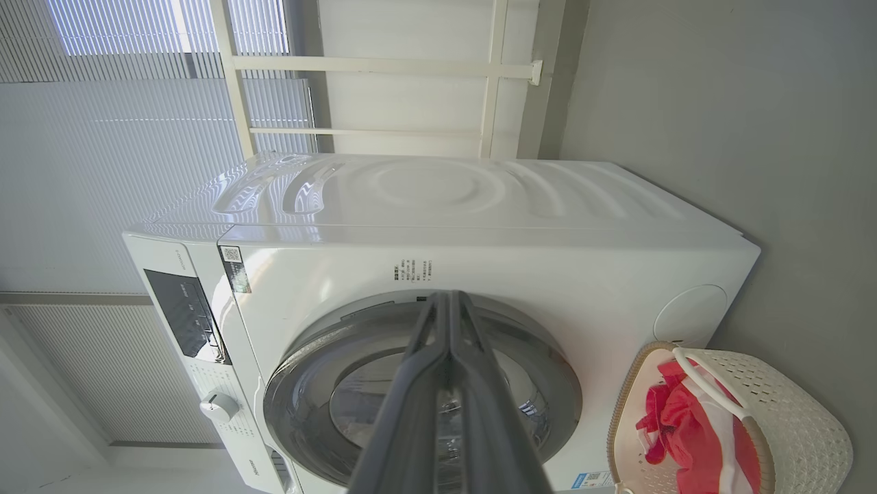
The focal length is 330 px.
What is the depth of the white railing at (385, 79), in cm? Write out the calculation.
Actual span ≈ 86.8 cm
Opposite edges: (225, 79), (539, 79)
Span in pixels = 539 - 225 = 314 px
Depth = focal length · actual span / span in pixels = 330 · 86.8 / 314 = 91.2 cm
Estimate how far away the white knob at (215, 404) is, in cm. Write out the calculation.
Actual span ≈ 5.0 cm
Opposite edges: (205, 396), (232, 417)
Span in pixels = √((232 - 205)² + (417 - 396)²) = 34 px
Depth = focal length · actual span / span in pixels = 330 · 5.0 / 34 = 48.5 cm
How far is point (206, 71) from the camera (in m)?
0.94
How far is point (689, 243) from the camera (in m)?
0.39
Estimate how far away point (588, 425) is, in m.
0.54
